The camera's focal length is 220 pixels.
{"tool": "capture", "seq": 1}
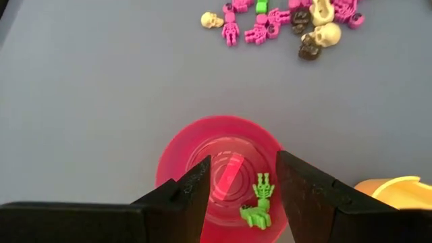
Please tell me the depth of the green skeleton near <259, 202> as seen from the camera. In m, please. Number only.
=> 0.202
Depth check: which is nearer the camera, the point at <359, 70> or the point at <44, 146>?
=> point at <359, 70>
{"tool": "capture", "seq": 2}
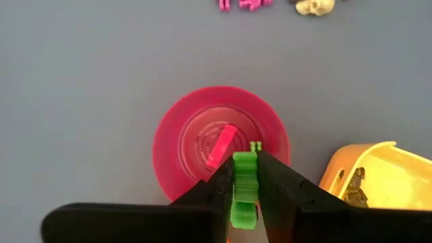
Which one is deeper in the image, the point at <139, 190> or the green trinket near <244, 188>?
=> point at <139, 190>
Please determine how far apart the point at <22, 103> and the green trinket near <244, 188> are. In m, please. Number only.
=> 0.272
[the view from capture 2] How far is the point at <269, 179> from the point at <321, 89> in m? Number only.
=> 0.178
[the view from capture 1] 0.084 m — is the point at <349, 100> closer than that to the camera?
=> no
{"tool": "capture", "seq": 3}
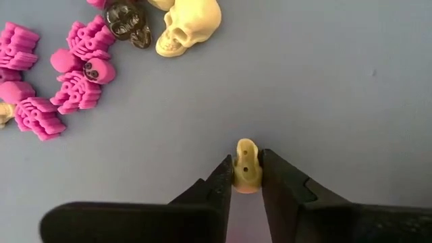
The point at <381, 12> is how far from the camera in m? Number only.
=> 0.097
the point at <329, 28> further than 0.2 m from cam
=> no
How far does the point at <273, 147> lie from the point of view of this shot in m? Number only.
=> 0.107
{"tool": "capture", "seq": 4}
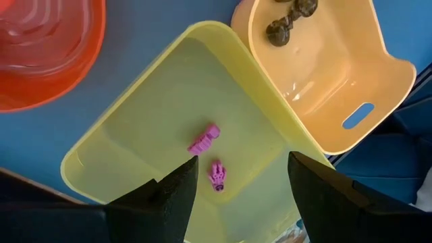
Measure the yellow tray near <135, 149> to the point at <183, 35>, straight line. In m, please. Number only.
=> 0.124
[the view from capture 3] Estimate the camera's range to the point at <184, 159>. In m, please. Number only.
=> 0.113
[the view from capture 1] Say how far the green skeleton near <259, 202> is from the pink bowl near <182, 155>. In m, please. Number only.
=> 0.085
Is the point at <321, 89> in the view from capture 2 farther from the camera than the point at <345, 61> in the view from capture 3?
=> yes
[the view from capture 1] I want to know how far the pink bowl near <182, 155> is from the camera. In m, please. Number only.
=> 0.214
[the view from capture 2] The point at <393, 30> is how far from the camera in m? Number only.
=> 0.218
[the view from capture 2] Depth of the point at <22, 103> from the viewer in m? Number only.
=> 0.238
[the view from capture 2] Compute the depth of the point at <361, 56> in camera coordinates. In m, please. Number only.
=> 0.220
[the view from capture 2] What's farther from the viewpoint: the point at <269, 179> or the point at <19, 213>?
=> point at <19, 213>
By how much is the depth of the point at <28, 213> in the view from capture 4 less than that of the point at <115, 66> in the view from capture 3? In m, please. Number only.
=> 0.077
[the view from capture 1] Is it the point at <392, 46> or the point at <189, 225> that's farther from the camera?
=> point at <392, 46>
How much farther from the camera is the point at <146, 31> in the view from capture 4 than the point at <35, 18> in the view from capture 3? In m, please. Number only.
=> 0.046
